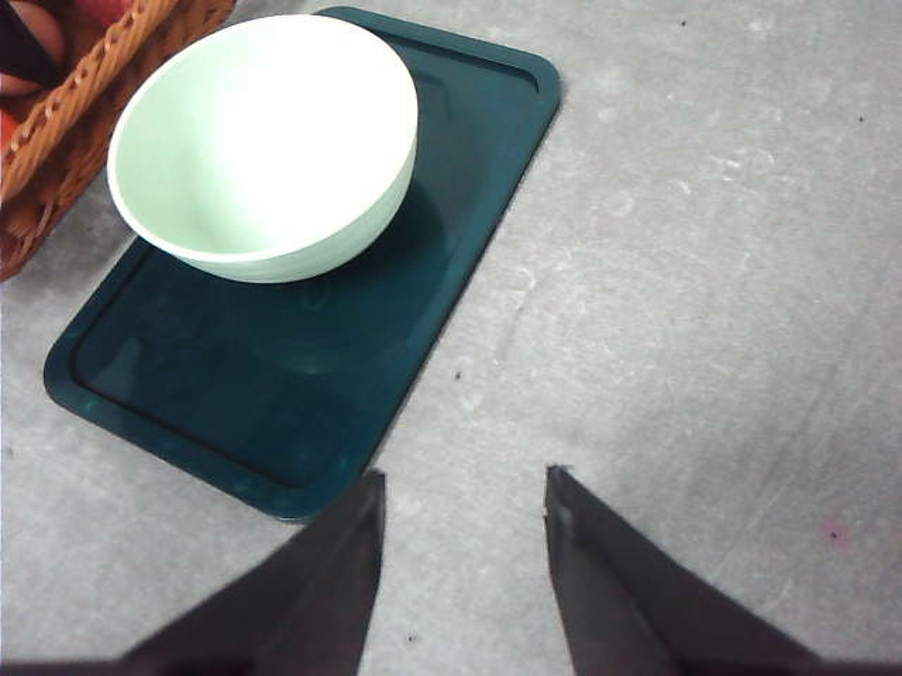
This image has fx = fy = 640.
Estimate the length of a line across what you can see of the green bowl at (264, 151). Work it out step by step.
Physical size ≈ 13.2 cm
Edge pixels: (112, 136), (413, 157)
Size in the image = √((413 − 112)² + (157 − 136)²) = 302 px
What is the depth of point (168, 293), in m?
0.313
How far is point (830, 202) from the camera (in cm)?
30.1
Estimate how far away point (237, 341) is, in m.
0.298
